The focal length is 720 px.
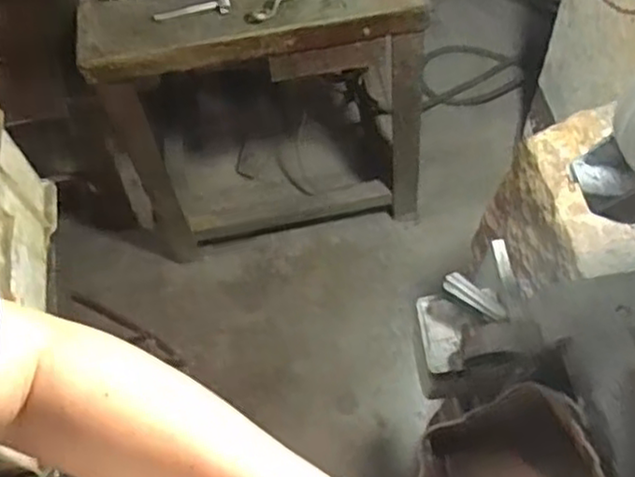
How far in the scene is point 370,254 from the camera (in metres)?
1.542

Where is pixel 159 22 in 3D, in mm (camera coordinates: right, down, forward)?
(-238, -324, 1062)

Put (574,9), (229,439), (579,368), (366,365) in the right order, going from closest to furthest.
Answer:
(229,439)
(579,368)
(574,9)
(366,365)

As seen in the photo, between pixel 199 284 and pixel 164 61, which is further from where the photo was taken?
pixel 199 284

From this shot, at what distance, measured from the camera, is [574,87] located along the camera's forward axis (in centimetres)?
127.4

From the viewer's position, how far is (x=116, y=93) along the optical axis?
140.1 cm

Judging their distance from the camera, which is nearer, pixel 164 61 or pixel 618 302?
pixel 618 302

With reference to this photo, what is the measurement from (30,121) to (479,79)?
1.051 m

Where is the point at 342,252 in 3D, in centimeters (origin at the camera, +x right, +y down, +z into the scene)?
(5.5, 2.9, 156.9)

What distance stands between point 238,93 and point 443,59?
0.535 meters

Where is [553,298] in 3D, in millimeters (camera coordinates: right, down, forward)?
(214, 54, 651)

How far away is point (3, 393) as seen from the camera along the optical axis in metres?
0.340

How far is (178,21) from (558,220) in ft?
2.065

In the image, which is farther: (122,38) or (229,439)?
(122,38)

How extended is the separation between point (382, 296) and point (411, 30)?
0.630 meters

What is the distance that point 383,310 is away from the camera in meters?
1.519

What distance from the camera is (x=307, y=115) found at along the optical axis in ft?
5.807

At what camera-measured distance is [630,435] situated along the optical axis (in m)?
0.569

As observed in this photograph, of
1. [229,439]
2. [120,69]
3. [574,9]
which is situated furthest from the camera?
[574,9]

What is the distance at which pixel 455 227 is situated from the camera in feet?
4.939

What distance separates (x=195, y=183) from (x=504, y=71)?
0.802 m

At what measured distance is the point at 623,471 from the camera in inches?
22.34

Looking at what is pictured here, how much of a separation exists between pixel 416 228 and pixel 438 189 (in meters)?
0.149
